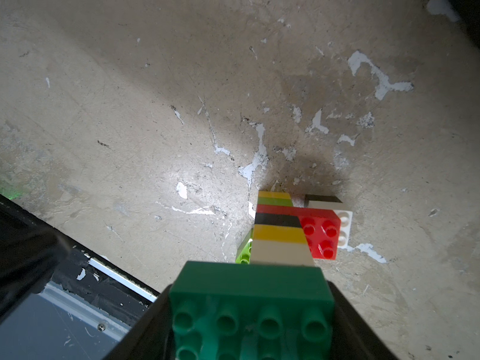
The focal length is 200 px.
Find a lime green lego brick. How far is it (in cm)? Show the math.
Pixel: (263, 200)
Endpoints: (257, 200), (292, 202)
Span in pixels = √((292 − 257)² + (202 − 200)²) = 35 px
True span ≈ 3.1 cm
Depth = focal length × true span / span in pixels = 200 × 3.1 / 35 = 17.7 cm
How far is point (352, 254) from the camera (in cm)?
21.8
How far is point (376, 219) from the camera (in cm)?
20.7
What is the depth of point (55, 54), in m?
0.194
